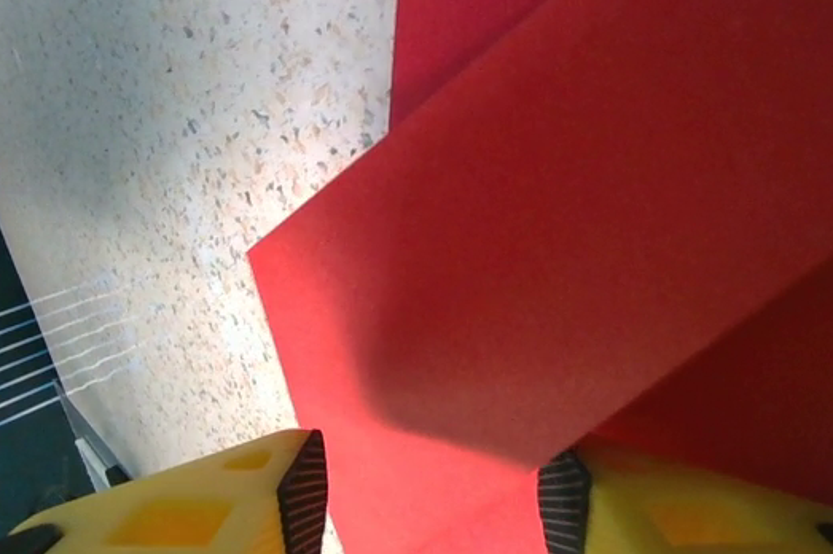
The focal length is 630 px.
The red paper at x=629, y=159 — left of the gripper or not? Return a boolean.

false

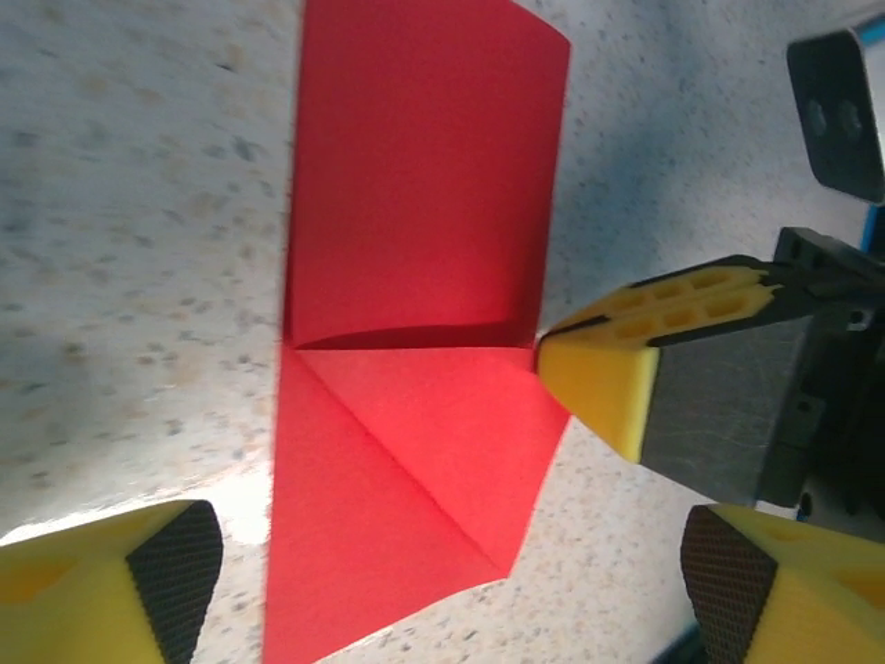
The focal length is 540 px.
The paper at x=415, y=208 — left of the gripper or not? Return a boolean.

true

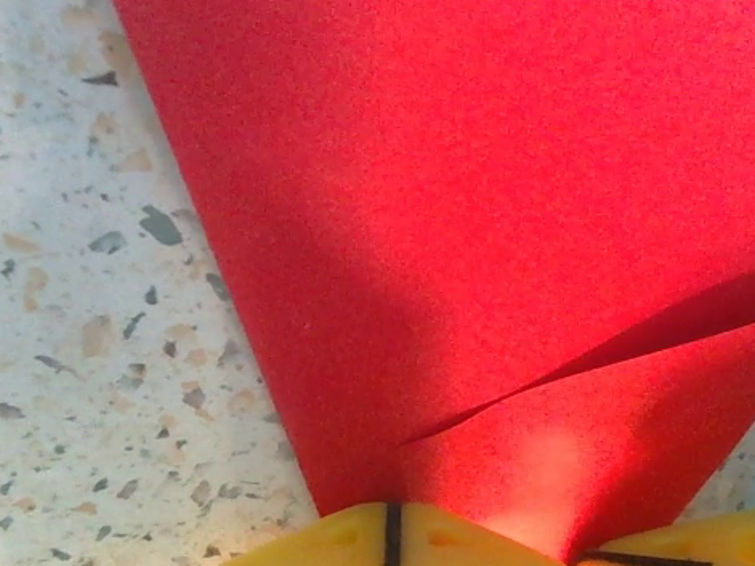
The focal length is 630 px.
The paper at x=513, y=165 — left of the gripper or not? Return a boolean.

false

